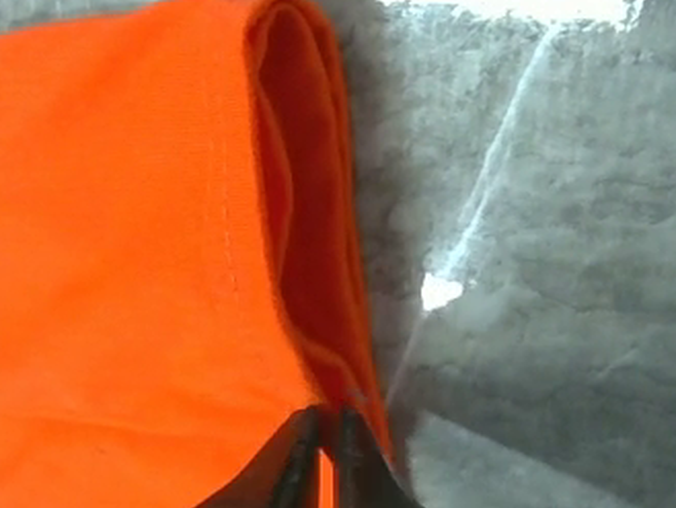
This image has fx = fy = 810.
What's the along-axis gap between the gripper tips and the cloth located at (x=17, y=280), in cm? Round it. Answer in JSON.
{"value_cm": 5}

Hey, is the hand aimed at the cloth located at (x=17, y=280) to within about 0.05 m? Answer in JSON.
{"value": false}

